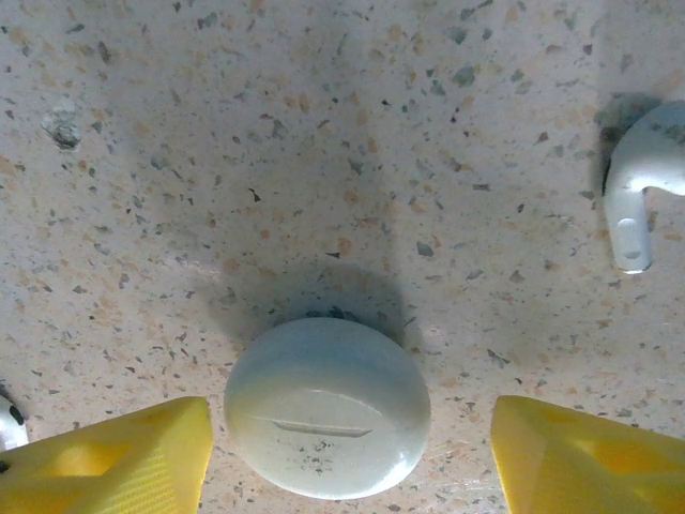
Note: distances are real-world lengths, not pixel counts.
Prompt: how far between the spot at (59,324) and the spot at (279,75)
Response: about 0.091 meters

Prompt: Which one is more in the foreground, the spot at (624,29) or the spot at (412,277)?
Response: the spot at (624,29)

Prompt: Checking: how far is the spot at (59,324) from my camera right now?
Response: about 0.114 meters

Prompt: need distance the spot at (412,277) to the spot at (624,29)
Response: about 0.059 meters

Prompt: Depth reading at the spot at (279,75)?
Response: about 0.079 meters

